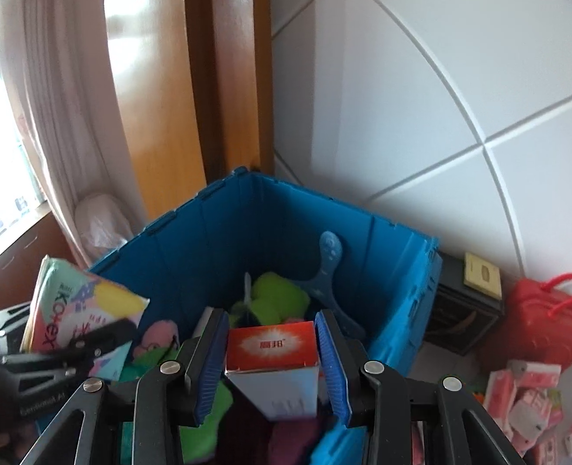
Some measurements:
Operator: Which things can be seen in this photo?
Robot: A blue bin with assorted items in it, a red and white box, a black gripper, a colourful packet, a curtain, a wooden panel, a white wall, a dark box with a small yellow item on it, a red bag and some pink and white items.
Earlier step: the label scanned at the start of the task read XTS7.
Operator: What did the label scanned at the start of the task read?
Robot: XTS7
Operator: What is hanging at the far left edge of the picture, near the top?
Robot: A pale curtain is hanging there.
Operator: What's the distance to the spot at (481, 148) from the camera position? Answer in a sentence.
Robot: Along the camera's viewing axis, the spot at (481, 148) is 389 mm out.
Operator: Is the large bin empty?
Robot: No, there are several items inside it.
